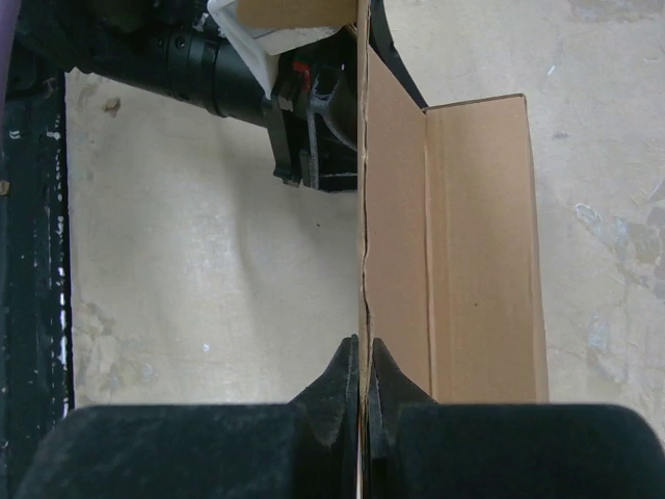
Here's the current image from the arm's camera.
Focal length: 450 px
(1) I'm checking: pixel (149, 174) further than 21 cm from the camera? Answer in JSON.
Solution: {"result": true}
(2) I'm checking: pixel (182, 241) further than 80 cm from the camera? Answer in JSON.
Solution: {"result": false}
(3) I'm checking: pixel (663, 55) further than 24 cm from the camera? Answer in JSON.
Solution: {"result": true}
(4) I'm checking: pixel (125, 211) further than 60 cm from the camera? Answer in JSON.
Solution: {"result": false}
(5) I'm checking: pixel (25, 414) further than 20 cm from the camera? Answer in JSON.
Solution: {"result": true}
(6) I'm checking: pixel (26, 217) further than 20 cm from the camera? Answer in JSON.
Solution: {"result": true}
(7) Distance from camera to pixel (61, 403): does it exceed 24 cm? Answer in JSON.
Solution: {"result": true}
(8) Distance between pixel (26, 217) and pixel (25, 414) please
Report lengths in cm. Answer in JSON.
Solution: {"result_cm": 14.2}
